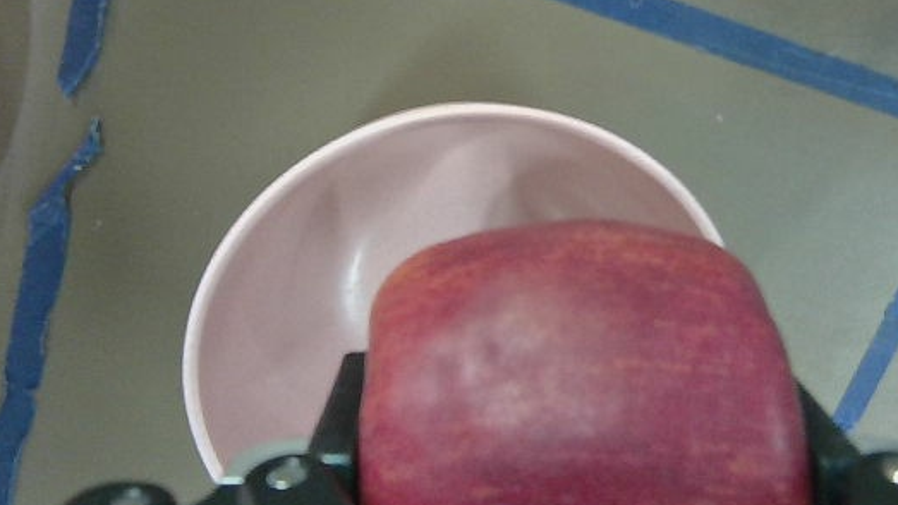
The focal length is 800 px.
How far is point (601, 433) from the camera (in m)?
0.11
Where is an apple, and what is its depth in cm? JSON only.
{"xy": [582, 440], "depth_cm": 11.2}
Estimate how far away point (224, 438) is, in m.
0.18
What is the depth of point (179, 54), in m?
0.20
